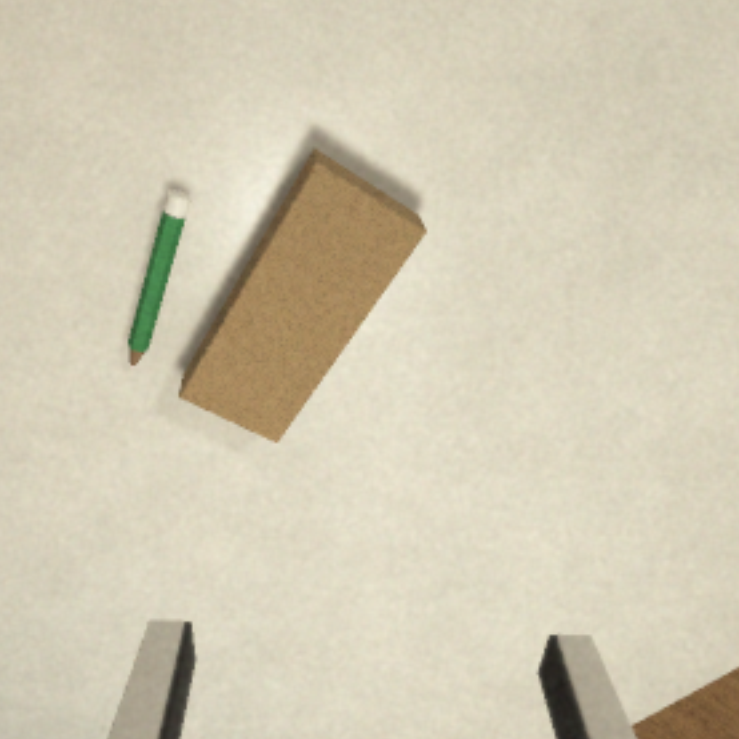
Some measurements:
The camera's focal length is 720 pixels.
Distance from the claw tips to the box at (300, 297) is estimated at 8.8 inches.
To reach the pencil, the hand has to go left.
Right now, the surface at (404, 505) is 12.0 inches from the gripper tips.
